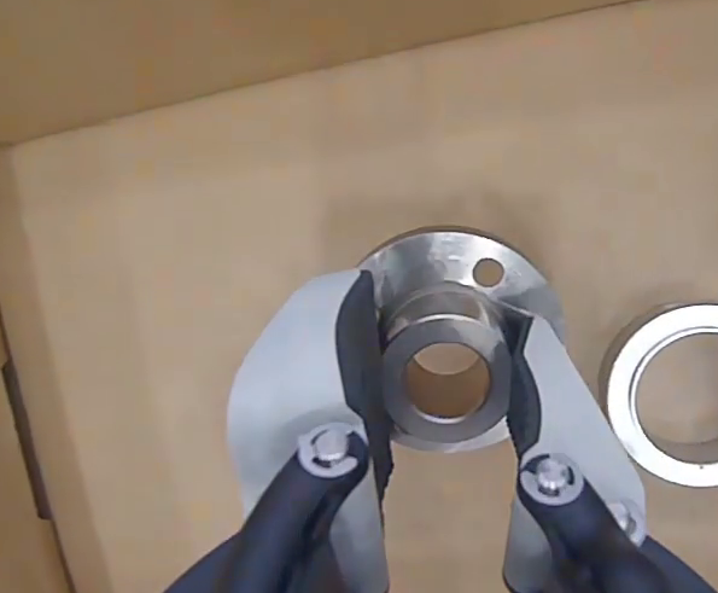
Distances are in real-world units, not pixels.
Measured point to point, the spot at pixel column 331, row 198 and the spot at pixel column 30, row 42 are 0.087m apart.
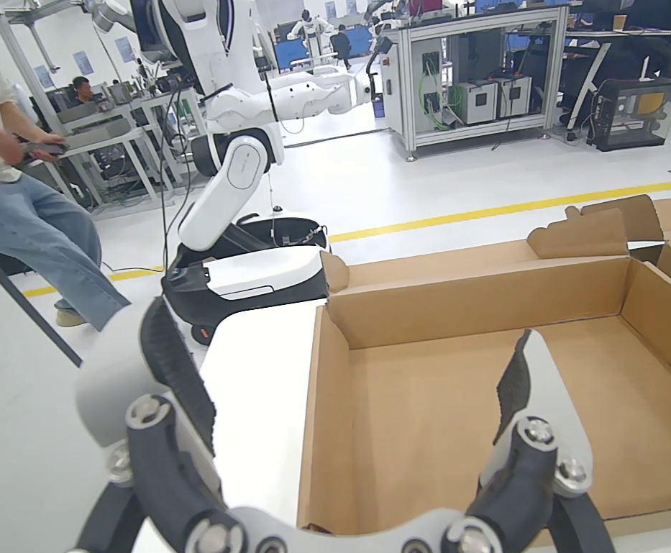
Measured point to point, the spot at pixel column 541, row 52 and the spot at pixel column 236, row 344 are 3.574m apart.
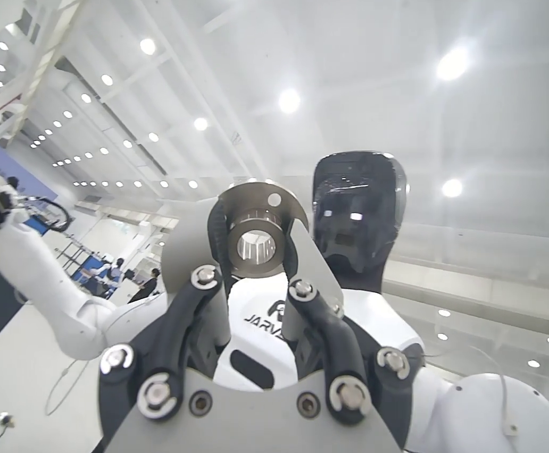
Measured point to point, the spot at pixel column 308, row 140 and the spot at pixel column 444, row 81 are 2.430m apart.
